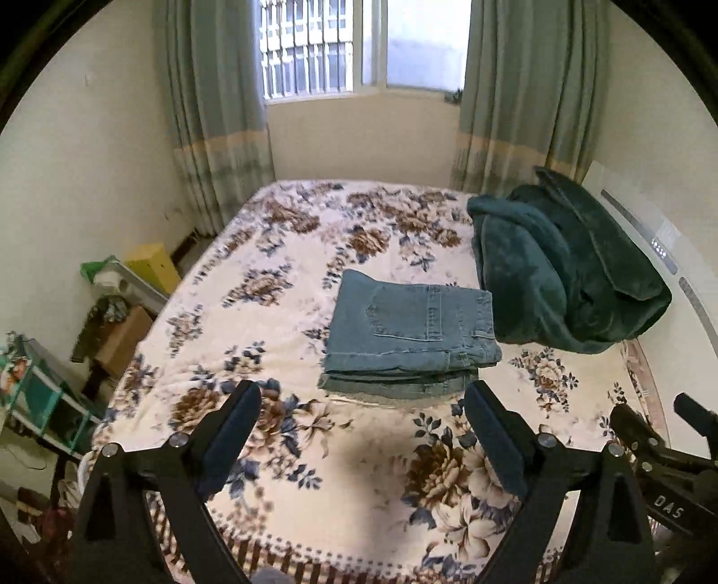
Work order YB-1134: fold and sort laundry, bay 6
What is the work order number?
YB-1134
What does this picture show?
A bedroom with folded jeans and a dark green plush blanket on a flower-patterned bed, with black robot grippers in the foreground.
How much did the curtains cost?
Can't tell from the photo
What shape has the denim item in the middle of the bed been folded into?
Roughly a rectangle
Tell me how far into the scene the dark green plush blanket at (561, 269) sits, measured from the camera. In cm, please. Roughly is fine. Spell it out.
Sixty-seven centimetres
